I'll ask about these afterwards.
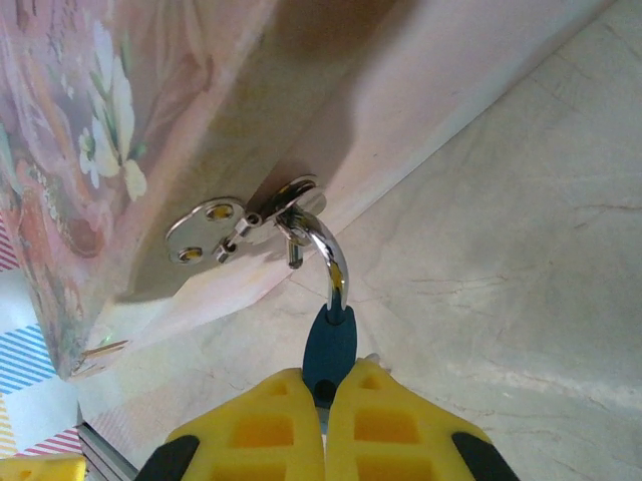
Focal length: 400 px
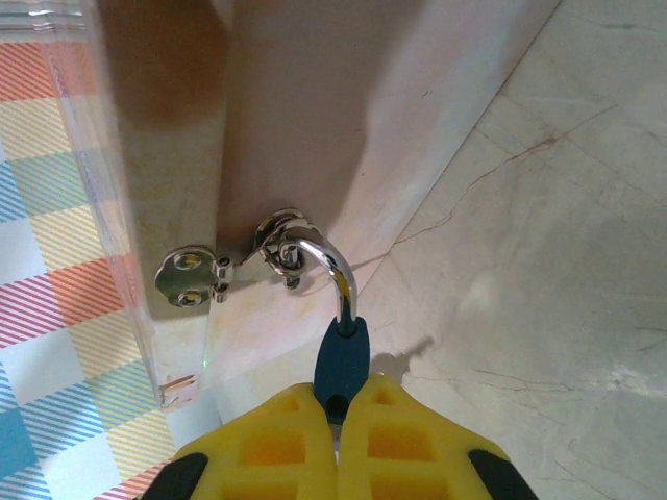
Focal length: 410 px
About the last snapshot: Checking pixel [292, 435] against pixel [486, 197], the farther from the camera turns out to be pixel [486, 197].
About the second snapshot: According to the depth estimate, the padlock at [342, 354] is 8.9 cm from the camera.
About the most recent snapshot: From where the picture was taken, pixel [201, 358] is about 13.1 cm away.
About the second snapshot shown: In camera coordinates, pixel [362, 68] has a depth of 6.2 cm.
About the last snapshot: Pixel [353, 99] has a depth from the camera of 6.7 cm.
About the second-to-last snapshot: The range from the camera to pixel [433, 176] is 12.1 cm.
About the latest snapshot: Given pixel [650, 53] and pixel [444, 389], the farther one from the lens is pixel [444, 389].
